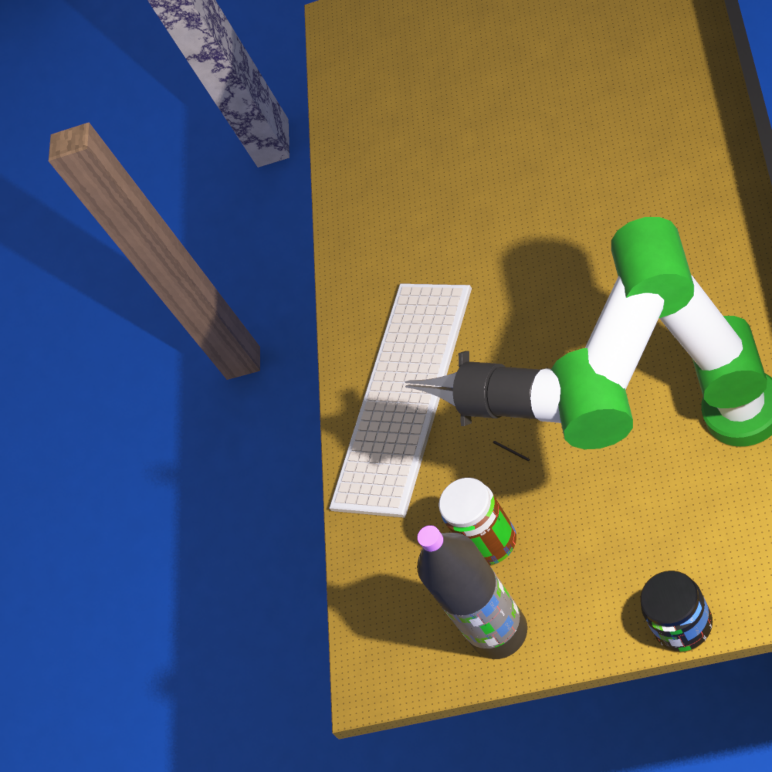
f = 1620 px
Query: Pick the farther one: point <394, 438> or the bottle at pixel <470, 593>.
Result: Point <394, 438>.
Query: How much distance separates the camera from the keyboard at pixel <396, 408>?
Result: 2.64 m.
Query: Camera-to-jar at pixel <478, 518> range?
Result: 2.33 m.
